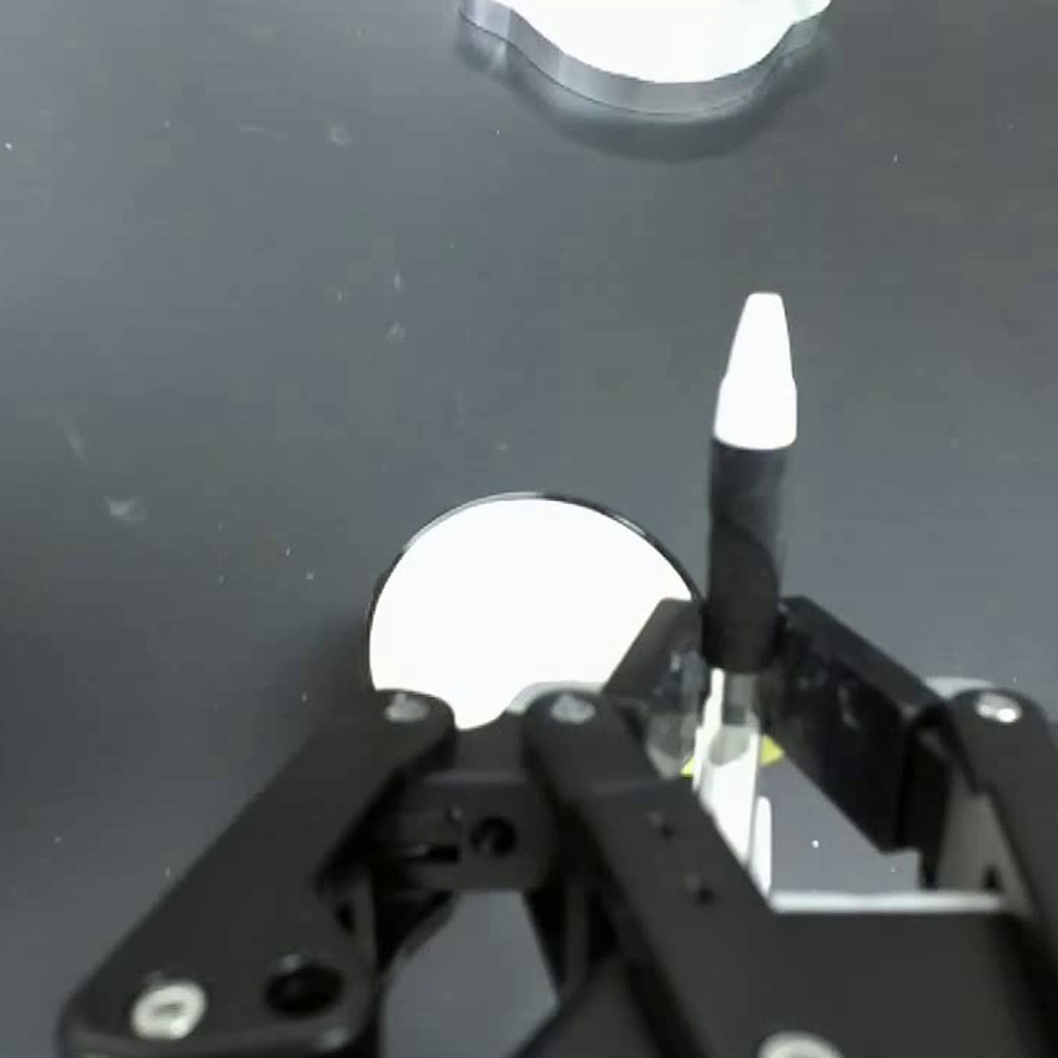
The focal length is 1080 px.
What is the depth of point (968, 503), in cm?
43.4
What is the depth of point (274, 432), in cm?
41.3
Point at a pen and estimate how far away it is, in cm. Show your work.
Location: (755, 408)
Edge pixels: (708, 588), (779, 592)
Apparent span = √((779 - 708)² + (592 - 588)²) = 71 px
True span ≈ 1.0 cm
Depth = focal length · true span / apparent span = 1080 · 1.0 / 71 = 15.2 cm
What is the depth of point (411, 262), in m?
0.462
